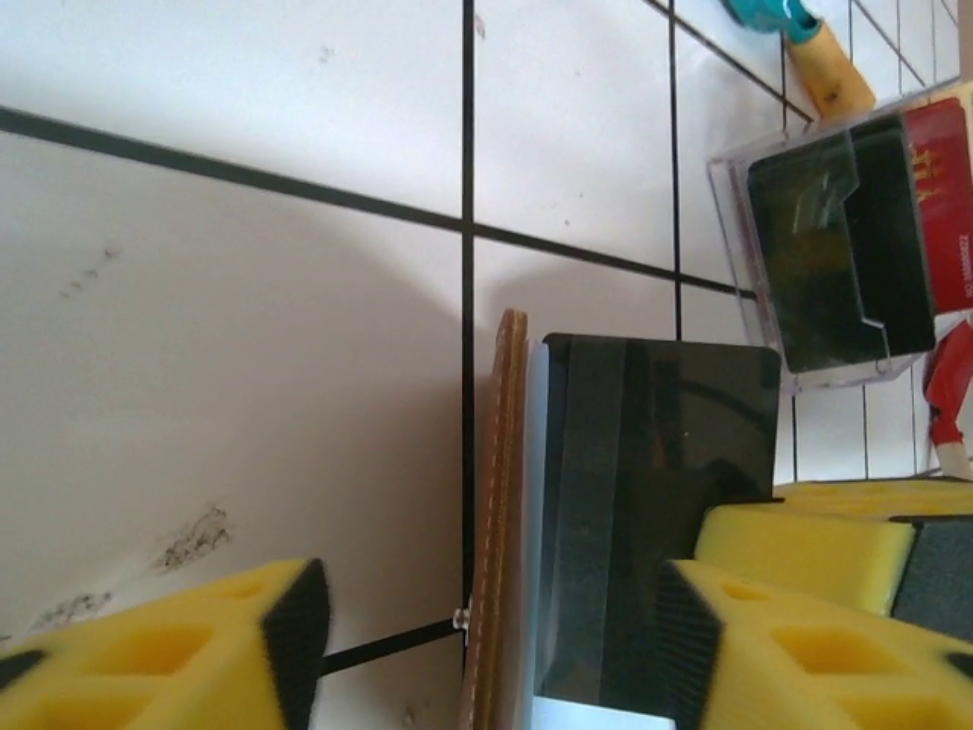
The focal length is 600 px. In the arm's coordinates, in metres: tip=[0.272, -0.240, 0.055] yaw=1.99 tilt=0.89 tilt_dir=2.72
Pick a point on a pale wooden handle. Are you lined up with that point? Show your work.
Pale wooden handle: pixel (839, 92)
Where the gripper would land if lowered straight down: (340, 541)
Error right in the image ≈ 0.260 m
Error up in the image ≈ 0.190 m
Image right, in the arm's axes = (cos(yaw), sin(yaw)) = (cos(1.99), sin(1.99)) = (-0.407, 0.913)
Image up, in the arm's axes = (-sin(yaw), cos(yaw)) = (-0.913, -0.407)
Move = error right × image right + error up × image up = 0.260 × (-0.407, 0.913) + 0.190 × (-0.913, -0.407) = (-0.279, 0.160) m
New position = tip + move = (0.272, -0.240) + (-0.279, 0.160) = (-0.007, -0.080) m
Distance to move = √((-0.279)² + 0.160²) = 0.322 m
Lined up (within 0.02 m)? 0.322 ≥ 0.02, so no
